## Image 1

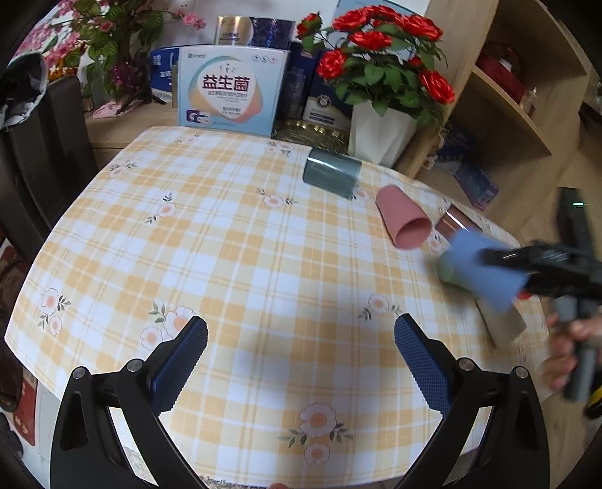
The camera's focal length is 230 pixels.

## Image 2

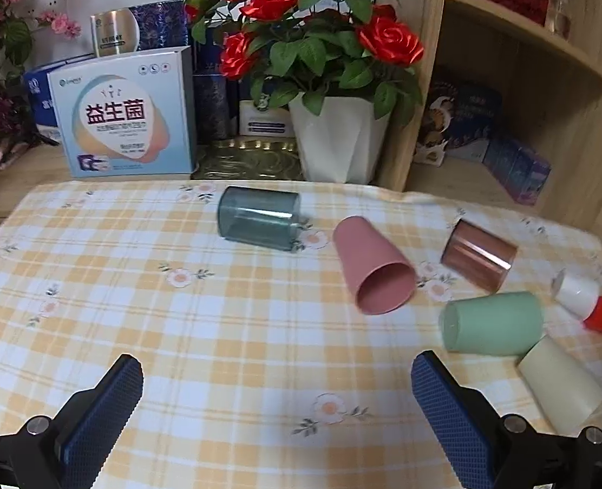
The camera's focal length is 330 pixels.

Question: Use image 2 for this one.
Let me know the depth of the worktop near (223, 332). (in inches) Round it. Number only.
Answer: 12

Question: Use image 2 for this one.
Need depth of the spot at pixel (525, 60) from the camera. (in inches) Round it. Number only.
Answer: 23

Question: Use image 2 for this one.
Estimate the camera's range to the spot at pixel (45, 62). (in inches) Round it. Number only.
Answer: 23

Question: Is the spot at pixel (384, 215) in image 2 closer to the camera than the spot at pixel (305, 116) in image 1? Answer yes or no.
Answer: Yes.

